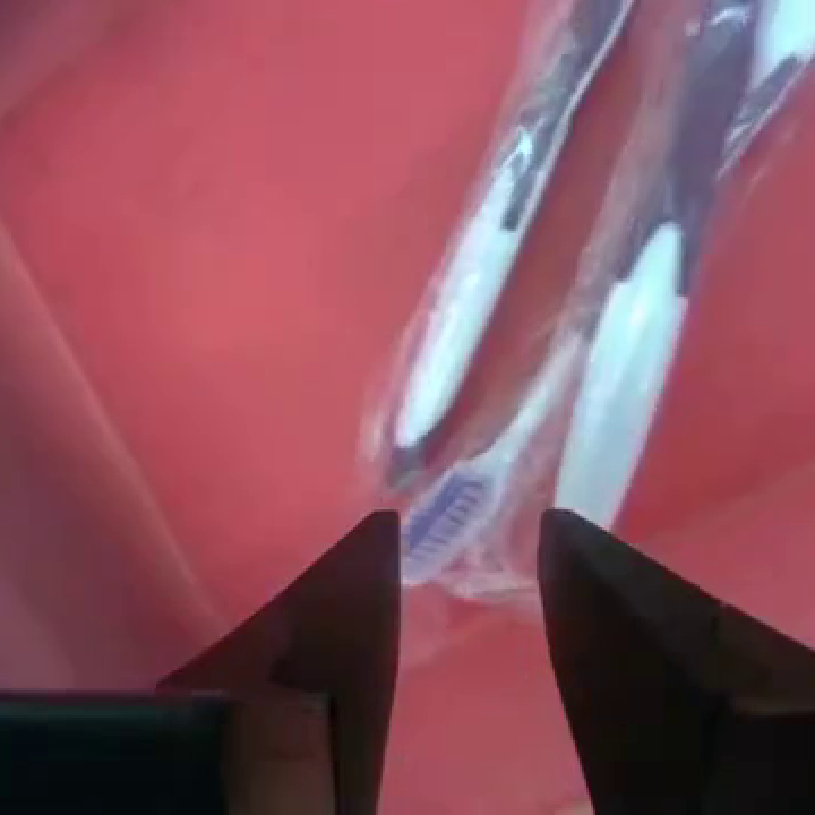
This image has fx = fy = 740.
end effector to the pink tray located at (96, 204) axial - 87 millimeters
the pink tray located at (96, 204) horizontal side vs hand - Left
